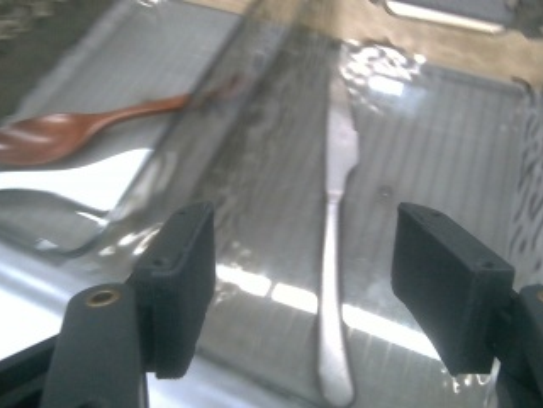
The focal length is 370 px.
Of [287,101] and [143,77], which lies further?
[143,77]

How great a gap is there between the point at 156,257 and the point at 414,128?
0.726 feet

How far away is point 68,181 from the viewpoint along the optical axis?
0.223 meters

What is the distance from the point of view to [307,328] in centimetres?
19.1

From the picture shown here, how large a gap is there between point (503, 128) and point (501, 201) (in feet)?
0.188

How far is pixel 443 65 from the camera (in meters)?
0.273

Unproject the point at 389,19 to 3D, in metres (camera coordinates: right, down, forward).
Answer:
(0.085, -0.132, 0.264)

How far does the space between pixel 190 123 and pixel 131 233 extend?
0.060m

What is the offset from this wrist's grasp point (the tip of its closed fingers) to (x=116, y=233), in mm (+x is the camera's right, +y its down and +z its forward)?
(-72, 4, 38)

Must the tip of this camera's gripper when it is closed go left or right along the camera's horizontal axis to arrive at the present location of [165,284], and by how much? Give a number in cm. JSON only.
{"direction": "left", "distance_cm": 2.8}

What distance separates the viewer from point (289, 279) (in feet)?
0.669

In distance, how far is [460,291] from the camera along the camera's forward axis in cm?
7.3

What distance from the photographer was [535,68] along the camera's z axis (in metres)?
0.250

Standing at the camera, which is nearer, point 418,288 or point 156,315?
point 156,315

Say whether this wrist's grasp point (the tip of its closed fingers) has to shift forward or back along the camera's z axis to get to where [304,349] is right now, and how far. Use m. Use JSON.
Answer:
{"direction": "forward", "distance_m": 0.075}

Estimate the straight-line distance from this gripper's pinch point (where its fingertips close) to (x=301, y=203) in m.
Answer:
0.114

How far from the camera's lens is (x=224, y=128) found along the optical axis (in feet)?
0.727

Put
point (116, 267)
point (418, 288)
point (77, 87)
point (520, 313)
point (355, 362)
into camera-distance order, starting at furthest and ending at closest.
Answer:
1. point (77, 87)
2. point (355, 362)
3. point (116, 267)
4. point (418, 288)
5. point (520, 313)

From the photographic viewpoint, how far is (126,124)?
0.261 m

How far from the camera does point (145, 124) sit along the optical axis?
260 mm

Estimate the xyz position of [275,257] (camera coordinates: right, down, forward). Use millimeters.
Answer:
(2, 30, 210)

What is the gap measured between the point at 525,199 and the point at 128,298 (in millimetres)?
222

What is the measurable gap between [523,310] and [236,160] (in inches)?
7.00

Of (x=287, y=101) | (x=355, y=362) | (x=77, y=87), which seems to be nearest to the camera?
(x=355, y=362)

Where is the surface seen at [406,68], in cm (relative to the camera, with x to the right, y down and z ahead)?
(10.0, -10.0, 27.4)

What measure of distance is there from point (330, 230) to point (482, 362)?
0.470 ft
